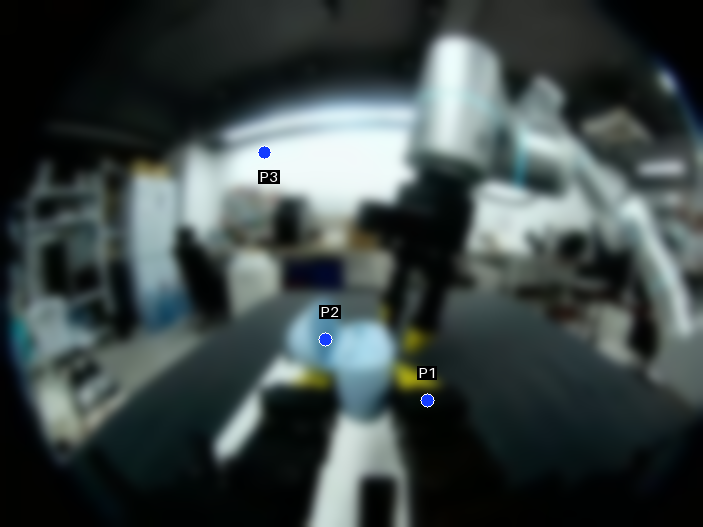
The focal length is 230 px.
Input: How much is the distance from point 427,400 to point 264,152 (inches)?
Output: Around 148.9in, point to point.
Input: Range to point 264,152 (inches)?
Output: Roughly 114.3in from the viewpoint.
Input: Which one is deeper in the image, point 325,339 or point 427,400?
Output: It would be point 325,339.
